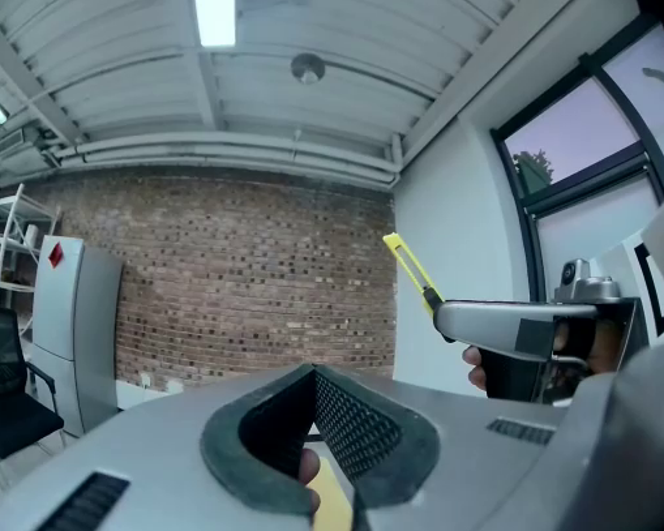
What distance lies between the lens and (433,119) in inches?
50.50

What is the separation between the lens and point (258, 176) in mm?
1699

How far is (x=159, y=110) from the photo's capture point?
43.68 inches

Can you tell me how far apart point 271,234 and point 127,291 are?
55.14 inches

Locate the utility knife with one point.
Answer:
(415, 273)

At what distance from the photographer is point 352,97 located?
4.247 feet

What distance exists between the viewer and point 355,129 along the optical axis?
163.3 cm

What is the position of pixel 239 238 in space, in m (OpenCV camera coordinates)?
(-0.783, -0.238, 1.552)

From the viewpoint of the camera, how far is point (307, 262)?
1688 mm

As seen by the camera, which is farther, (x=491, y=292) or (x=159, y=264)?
(x=159, y=264)

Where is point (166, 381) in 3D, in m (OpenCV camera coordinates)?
(-1.343, 0.968, 1.145)

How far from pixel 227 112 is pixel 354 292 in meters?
1.997

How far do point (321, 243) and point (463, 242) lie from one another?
1.121 meters

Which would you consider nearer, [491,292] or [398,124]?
[491,292]

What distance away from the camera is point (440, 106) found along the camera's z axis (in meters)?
1.197

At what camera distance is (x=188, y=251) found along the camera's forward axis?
55.10 inches

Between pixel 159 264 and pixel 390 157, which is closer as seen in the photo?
pixel 159 264

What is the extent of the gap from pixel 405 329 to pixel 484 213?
1.146 meters
